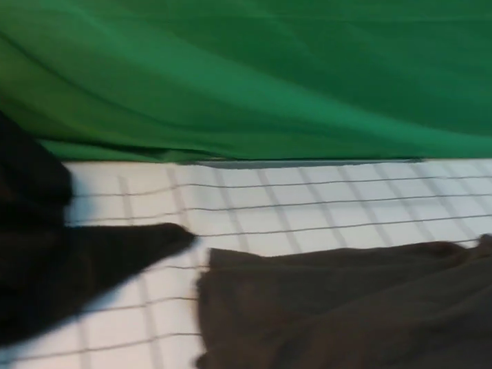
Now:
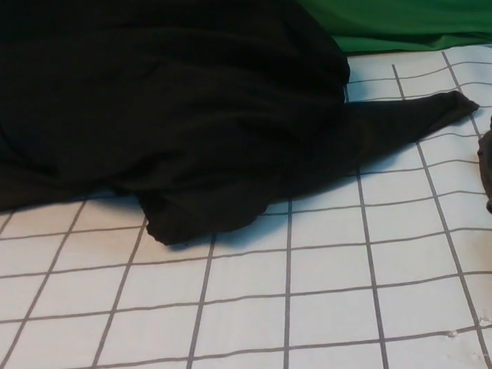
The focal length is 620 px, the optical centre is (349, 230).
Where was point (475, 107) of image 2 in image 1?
[194, 237]
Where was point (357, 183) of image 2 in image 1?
[78, 323]
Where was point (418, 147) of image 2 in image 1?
[139, 280]
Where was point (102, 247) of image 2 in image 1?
out of view
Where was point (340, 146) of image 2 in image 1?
[62, 288]
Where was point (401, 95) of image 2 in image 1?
[128, 216]
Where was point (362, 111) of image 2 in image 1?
[85, 241]
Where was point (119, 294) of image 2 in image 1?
out of view
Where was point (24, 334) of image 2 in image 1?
out of view
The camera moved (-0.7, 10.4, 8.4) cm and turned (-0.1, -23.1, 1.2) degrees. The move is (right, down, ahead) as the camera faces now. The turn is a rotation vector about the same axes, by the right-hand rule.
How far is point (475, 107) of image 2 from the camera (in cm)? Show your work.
Same point in image 1: (194, 237)
Lens distortion: small
With the camera's turn undone = (194, 237) rotated by (0.1, 23.1, -1.2) degrees = (448, 236)
Parallax in y = 236 - 107 = 129 px
Pixels from centre = 236 - 230 = 6 px
Depth = (focal length * move down - pixels from centre * move ahead) / parallax = (620 * 10.4 - 6 * 8.4) / 129 = (6448 - 50.4) / 129 = 6397.6 / 129 = 49.6 cm
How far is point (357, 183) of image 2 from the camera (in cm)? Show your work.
Same point in image 1: (78, 323)
Lens distortion: small
With the camera's turn undone = (78, 323) rotated by (0.1, 23.1, -1.2) degrees = (345, 317)
Parallax in y = 317 - 183 = 134 px
Pixels from centre = 317 - 230 = 87 px
Depth = (focal length * move down - pixels from centre * move ahead) / parallax = (620 * 10.4 - 87 * 8.4) / 134 = (6448 - 730.8) / 134 = 5717.2 / 134 = 42.7 cm
